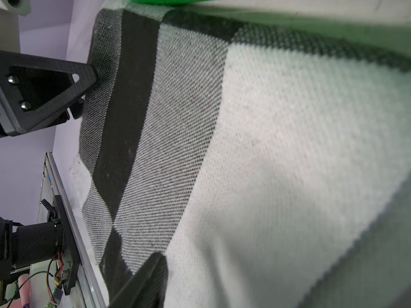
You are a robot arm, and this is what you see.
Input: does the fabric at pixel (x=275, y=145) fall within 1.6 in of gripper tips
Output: No
